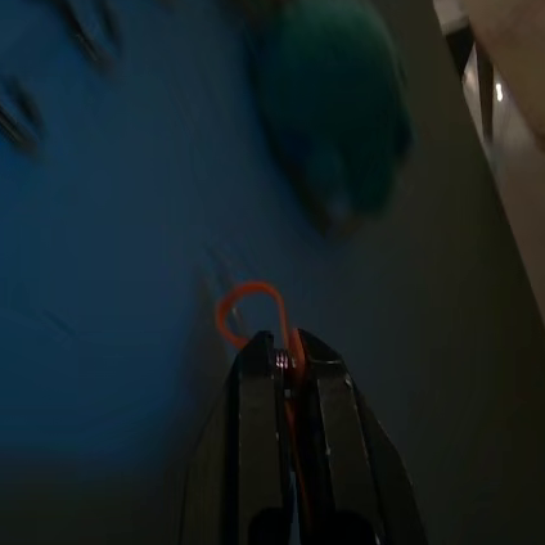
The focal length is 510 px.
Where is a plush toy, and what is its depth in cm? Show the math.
Pixel: (327, 73)
Edge pixels: (266, 127), (401, 84)
Apparent size = sqrt((401 - 266)^2 + (127 - 84)^2) = 142 px
Actual size ≈ 5.7 cm
Distance from the camera = focal length * actual size / apparent size = 510 * 5.7 / 142 = 20.5 cm
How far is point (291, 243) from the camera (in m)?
0.217
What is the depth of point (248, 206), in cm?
19.7
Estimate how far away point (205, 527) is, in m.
0.066
